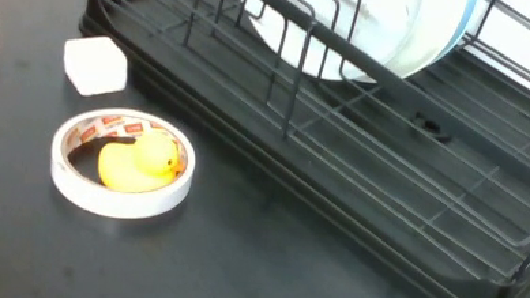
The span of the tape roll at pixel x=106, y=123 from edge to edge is 9.0 cm.
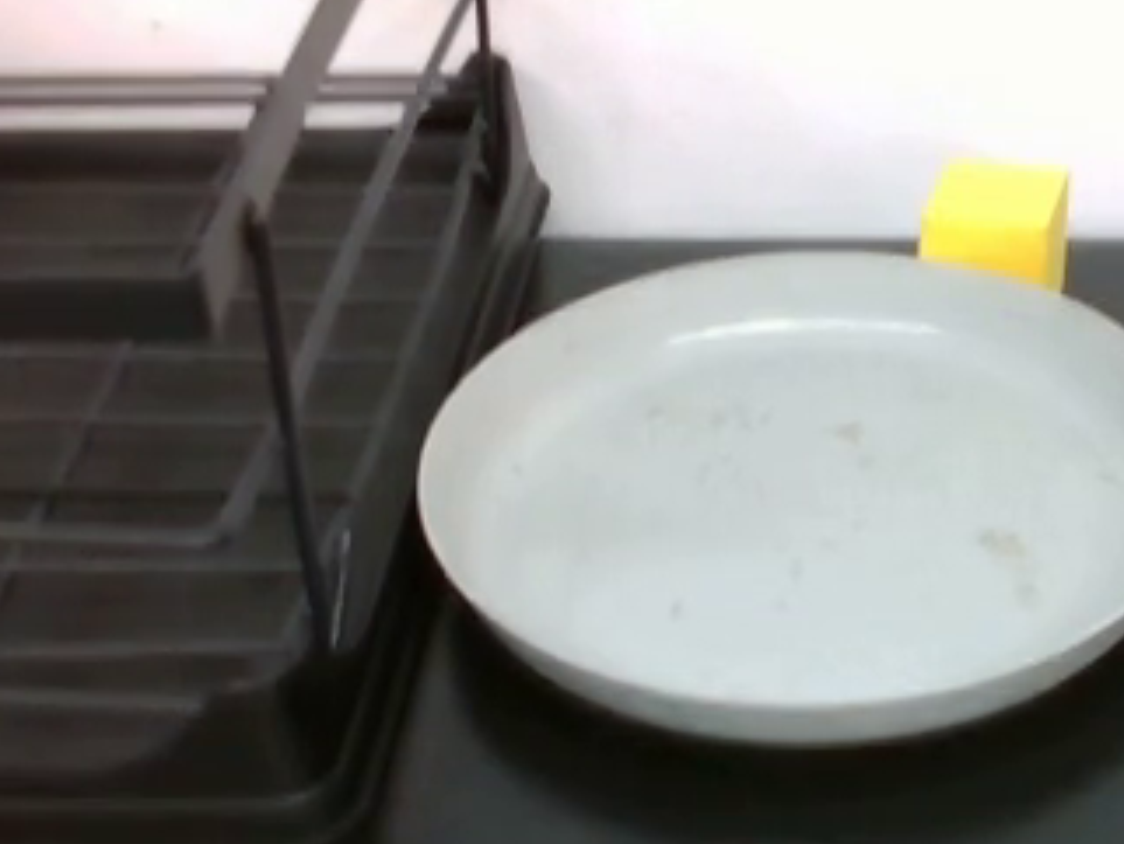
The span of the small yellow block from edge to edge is 3.7 cm.
